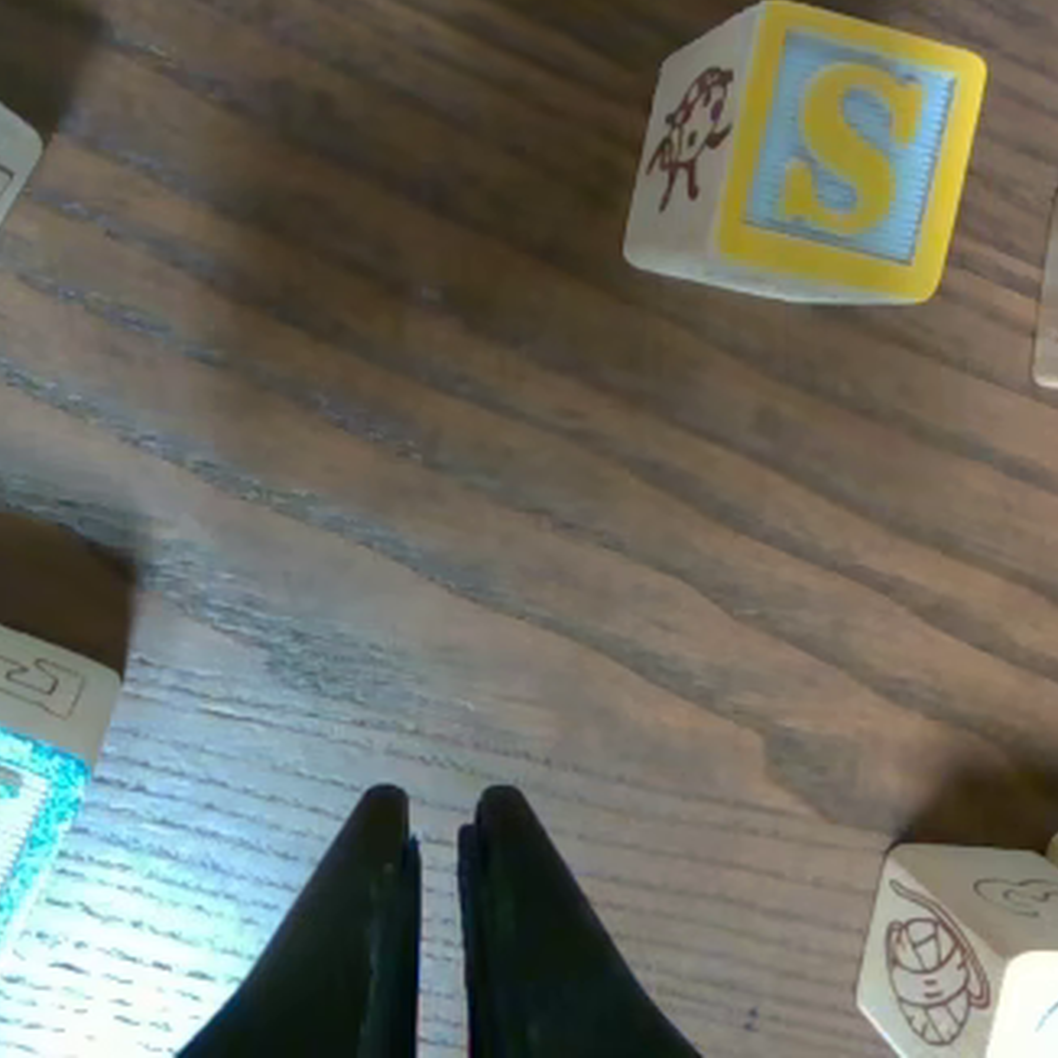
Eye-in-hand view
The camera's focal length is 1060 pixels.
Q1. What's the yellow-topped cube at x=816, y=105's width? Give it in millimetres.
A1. Something like 39 millimetres.

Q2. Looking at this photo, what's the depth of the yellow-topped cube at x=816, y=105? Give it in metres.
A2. About 0.121 metres.

